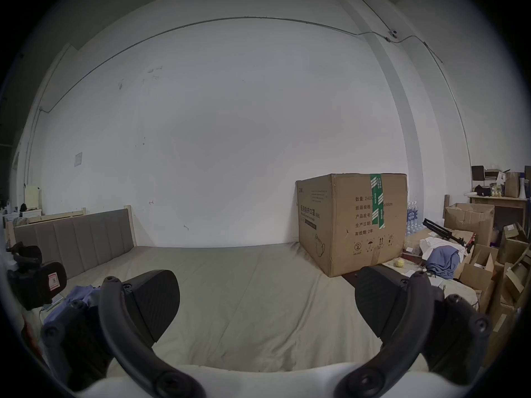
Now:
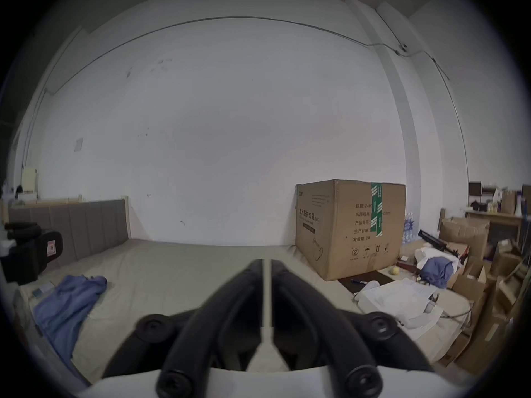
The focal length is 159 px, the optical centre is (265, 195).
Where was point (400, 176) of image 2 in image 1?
[401, 165]
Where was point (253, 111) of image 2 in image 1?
[247, 111]
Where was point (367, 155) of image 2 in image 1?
[366, 146]
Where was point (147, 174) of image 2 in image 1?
[148, 181]
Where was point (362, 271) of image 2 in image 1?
[366, 264]
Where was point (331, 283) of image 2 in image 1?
[335, 279]
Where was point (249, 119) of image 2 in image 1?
[243, 119]
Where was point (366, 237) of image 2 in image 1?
[368, 231]
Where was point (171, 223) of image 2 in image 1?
[175, 228]
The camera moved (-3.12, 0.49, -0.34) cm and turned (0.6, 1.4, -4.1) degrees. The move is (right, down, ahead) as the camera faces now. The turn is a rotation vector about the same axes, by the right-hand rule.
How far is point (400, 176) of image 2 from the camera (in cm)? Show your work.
In image 1: (401, 165)
Lens distortion: too large to triangulate
Estimated depth ≈ 137.7 cm
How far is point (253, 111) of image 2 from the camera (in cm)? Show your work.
In image 1: (247, 111)
Lens distortion: too large to triangulate
Estimated depth ≈ 123.7 cm
